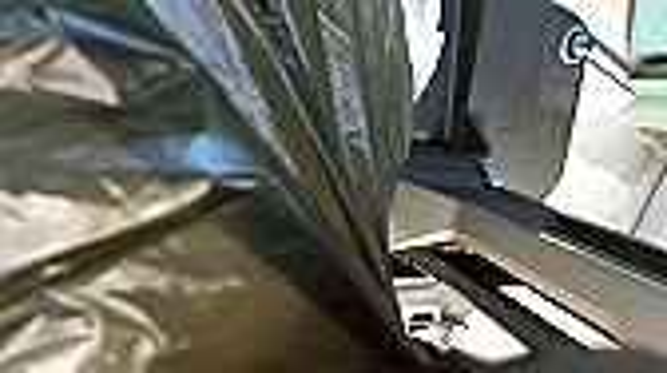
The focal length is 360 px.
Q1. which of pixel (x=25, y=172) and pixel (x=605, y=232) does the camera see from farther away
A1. Looks like pixel (x=605, y=232).

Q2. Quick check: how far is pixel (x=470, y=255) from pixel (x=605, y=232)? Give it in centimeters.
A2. The distance is about 10 cm.

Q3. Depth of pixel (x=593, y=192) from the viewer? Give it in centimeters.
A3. The camera is 112 cm from pixel (x=593, y=192).

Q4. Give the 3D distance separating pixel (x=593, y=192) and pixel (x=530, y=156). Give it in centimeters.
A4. That's roughly 76 cm.

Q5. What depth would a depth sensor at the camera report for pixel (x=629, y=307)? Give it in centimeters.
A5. Approximately 18 cm.

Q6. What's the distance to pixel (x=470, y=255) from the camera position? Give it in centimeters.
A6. Maybe 31 cm.

